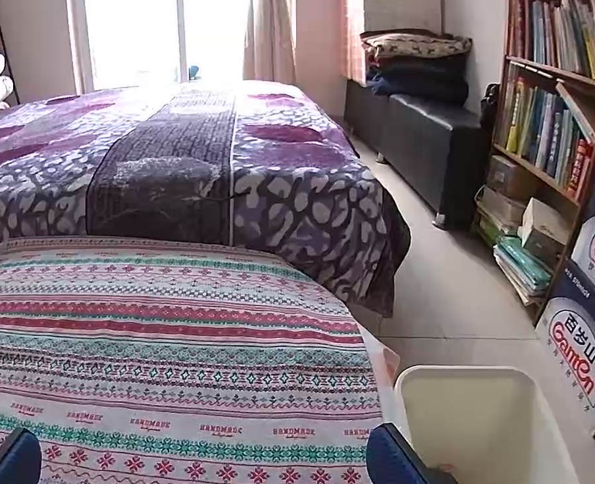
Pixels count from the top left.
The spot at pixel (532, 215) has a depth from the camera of 101 cm.
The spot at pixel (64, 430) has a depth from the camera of 31 cm.
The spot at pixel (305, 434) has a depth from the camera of 35 cm.
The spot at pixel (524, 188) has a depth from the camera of 116 cm.
